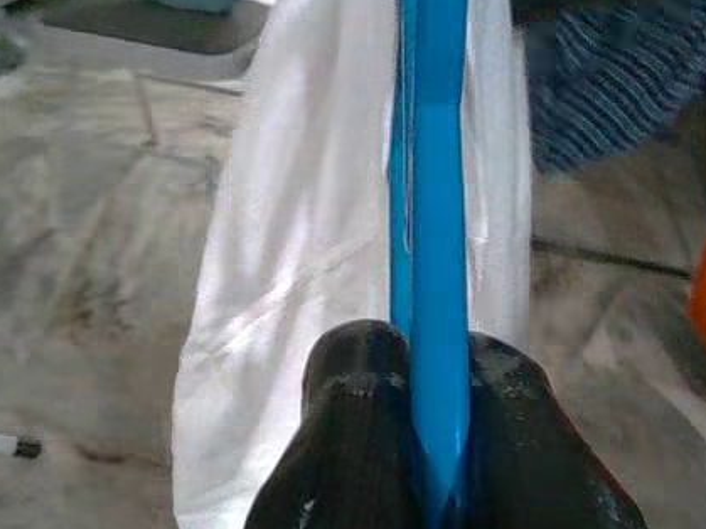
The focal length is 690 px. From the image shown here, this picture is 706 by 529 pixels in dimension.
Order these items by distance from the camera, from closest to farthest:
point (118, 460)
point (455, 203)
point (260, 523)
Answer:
point (260, 523)
point (455, 203)
point (118, 460)

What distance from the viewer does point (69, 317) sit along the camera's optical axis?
114.2 centimetres

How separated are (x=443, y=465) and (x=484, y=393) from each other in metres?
0.010

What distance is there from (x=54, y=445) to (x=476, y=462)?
39.27 inches

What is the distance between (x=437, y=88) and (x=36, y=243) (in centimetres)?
134.1

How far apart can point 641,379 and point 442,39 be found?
1.198m

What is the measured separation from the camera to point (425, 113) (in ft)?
0.300

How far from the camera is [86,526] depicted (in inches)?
33.55

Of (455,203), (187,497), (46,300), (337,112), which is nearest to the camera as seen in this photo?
(455,203)

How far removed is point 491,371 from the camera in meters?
0.078

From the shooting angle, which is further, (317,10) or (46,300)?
(46,300)

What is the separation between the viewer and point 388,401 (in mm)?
72

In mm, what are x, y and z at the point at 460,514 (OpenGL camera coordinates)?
(11, -25, -66)

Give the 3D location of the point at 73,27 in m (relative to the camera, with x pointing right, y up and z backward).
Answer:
(-0.444, 0.374, -1.131)

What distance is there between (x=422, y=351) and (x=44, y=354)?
1.117 meters

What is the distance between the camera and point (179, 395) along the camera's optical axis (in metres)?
0.187

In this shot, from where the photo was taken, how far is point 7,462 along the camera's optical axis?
912 mm

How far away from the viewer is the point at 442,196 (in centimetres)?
8.7

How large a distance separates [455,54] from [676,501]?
3.426 ft

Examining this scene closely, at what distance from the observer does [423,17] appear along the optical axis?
0.093 meters

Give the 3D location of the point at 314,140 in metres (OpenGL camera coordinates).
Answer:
(-0.009, 0.028, -0.161)

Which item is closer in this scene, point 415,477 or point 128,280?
point 415,477

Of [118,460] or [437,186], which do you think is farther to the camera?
[118,460]
